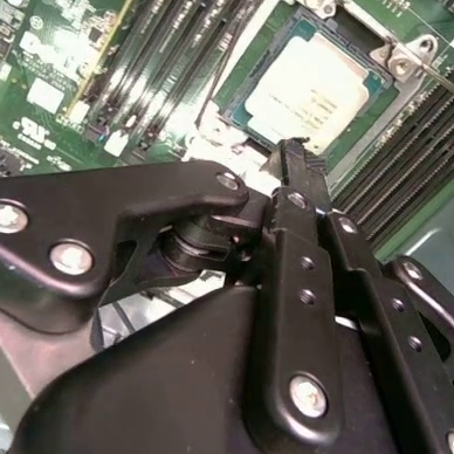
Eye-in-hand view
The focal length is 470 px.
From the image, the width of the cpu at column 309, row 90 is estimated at 4.2 cm.
